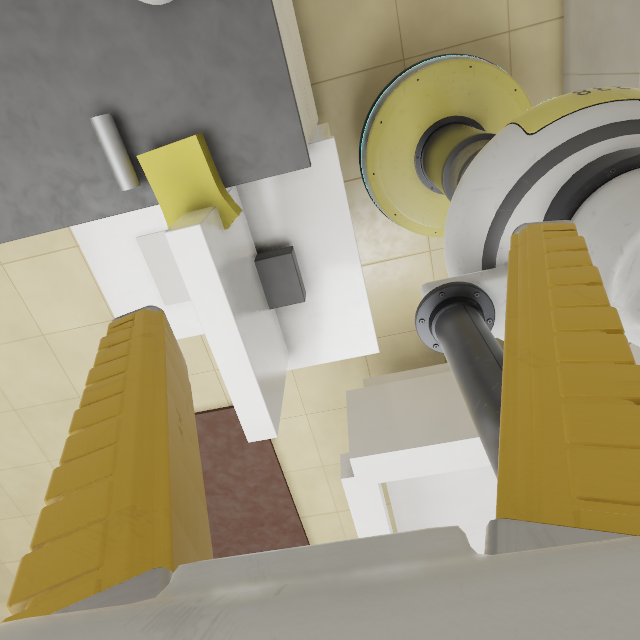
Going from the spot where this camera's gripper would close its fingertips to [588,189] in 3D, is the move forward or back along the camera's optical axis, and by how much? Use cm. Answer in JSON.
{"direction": "forward", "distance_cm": 29.2}

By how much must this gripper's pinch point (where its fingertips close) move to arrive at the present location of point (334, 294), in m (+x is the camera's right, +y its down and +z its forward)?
(0.022, -0.043, 0.736)

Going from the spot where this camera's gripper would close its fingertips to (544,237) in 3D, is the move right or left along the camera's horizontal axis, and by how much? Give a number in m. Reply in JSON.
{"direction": "right", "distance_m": 0.060}

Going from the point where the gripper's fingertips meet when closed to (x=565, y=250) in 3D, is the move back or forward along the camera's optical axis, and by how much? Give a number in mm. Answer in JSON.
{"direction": "back", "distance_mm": 43}

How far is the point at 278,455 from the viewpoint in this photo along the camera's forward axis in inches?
81.35

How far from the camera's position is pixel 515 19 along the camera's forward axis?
1306 mm

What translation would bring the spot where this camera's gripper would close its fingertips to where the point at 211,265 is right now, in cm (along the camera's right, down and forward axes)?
(-14.9, -6.5, 44.6)

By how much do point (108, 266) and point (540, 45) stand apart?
133.4cm

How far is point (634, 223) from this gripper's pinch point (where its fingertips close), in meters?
0.346

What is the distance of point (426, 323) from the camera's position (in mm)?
528

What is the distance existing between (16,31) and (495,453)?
2.481 ft

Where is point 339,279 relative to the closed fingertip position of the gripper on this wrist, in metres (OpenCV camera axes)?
(0.031, -0.071, 0.721)

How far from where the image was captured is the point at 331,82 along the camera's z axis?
54.56 inches

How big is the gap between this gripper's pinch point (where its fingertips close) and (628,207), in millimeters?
365

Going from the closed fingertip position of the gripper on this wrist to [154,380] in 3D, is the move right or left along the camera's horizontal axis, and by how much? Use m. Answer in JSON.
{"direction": "left", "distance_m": 0.049}

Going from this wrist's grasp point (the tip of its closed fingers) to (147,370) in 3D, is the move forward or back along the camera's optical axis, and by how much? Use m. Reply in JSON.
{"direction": "back", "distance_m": 0.045}

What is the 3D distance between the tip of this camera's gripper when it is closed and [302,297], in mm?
698

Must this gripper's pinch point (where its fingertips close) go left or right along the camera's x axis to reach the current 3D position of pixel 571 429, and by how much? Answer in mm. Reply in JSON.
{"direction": "right", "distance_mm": 32}

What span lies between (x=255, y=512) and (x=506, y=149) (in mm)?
2069

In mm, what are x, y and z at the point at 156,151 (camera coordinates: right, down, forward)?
(-225, -232, 640)
